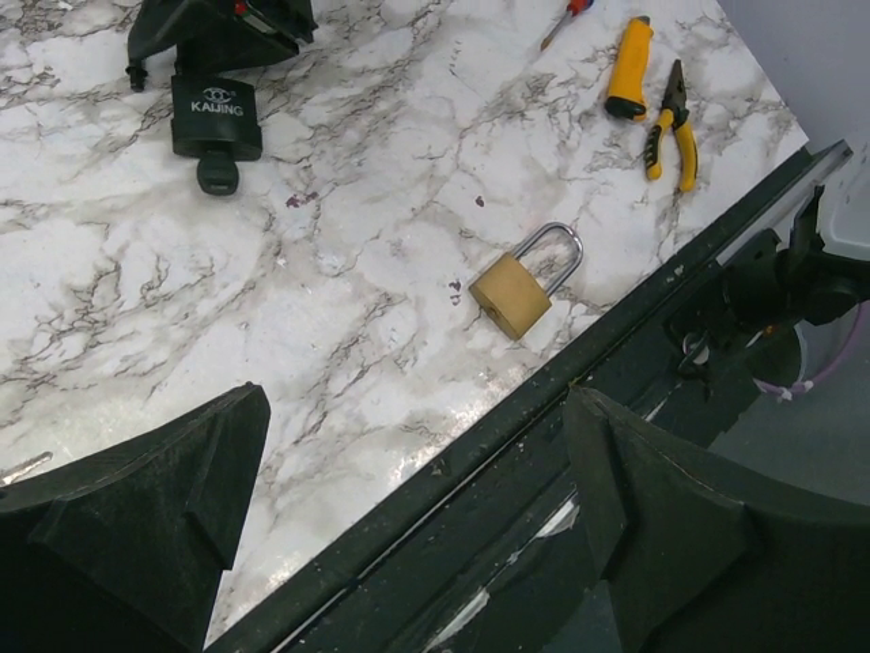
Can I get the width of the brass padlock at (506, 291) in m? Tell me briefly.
Something like 0.050 meters.
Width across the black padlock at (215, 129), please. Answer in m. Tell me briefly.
About 0.055 meters.
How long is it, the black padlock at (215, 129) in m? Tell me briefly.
It comes to about 0.079 meters.
